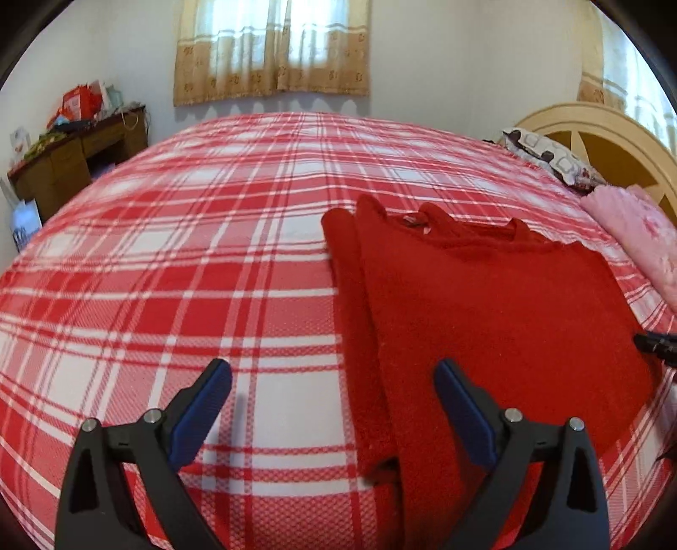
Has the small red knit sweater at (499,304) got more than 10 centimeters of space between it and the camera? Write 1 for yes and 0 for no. 1
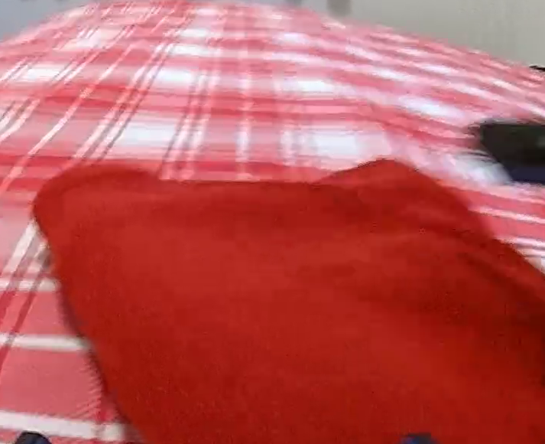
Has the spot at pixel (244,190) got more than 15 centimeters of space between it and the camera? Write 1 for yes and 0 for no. 1
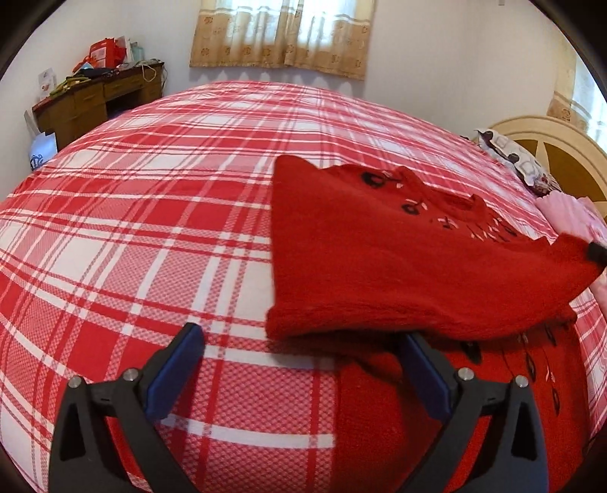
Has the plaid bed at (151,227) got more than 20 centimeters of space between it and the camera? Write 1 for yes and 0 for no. 0
